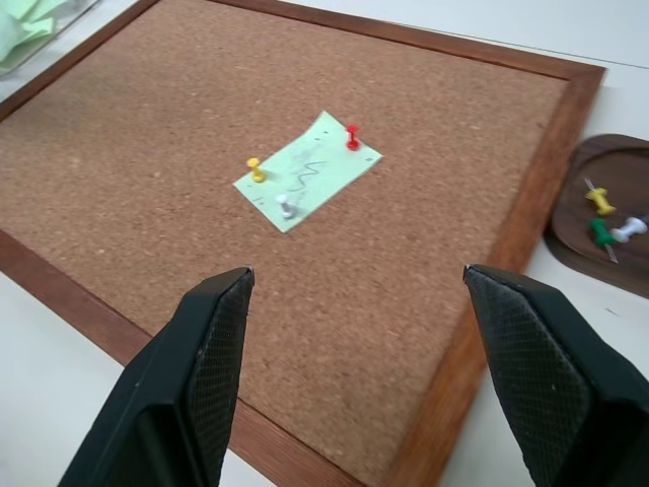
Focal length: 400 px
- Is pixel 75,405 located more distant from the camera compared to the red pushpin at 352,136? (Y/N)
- N
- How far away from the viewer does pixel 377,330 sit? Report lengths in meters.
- around 0.182 m
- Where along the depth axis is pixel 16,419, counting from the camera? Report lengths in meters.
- around 0.189 m
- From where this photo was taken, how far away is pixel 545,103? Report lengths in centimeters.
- around 24.2 cm
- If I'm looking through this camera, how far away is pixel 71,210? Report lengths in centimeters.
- around 24.6 cm
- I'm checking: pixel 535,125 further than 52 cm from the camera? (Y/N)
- N
